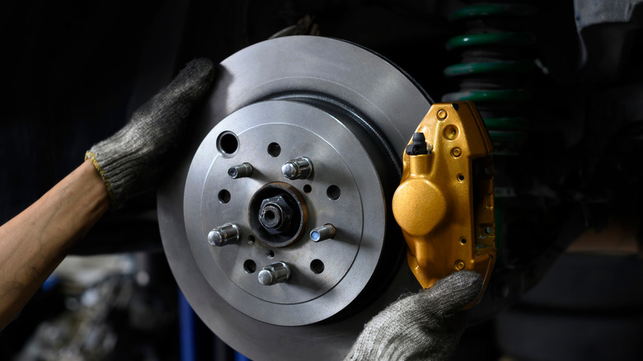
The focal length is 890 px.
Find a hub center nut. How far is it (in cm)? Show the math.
Pixel: (275, 214)
Edges: (274, 197), (277, 232)
Size in pixels = sqrt((277 - 274)**2 + (232 - 197)**2) = 35 px
Actual size ~ 3.5 cm
Distance = focal length * actual size / size in pixels = 890 * 3.5 / 35 = 89.0 cm
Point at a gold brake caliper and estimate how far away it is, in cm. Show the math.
Pixel: (448, 195)
Edges: (445, 276), (450, 103)
Size in pixels = sqrt((450 - 445)**2 + (276 - 103)**2) = 173 px
Actual size ~ 15.9 cm
Distance = focal length * actual size / size in pixels = 890 * 15.9 / 173 = 81.8 cm
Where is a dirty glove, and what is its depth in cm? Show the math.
Pixel: (149, 136)
Edges: (108, 192), (208, 60)
Size in pixels = sqrt((208 - 108)**2 + (192 - 60)**2) = 166 px
Actual size ~ 18.3 cm
Distance = focal length * actual size / size in pixels = 890 * 18.3 / 166 = 98.1 cm
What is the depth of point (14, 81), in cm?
111.1
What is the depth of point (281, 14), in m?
1.10
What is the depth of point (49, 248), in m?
0.97
